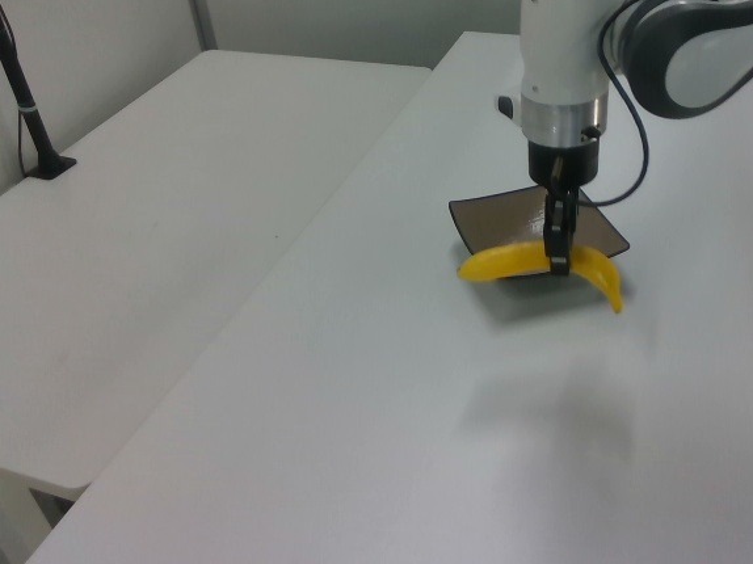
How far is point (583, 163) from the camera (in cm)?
82.9
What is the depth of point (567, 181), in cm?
83.8
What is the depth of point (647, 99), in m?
0.708
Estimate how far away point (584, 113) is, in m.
0.786
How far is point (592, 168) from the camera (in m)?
0.841
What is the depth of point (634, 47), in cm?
70.2
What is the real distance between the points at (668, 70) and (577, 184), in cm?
19.0
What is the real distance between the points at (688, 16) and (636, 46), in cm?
4.9
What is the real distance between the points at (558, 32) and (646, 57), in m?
0.091
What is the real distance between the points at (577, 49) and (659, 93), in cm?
9.5
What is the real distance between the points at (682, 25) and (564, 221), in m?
0.268
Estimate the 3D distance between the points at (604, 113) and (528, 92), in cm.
8.0
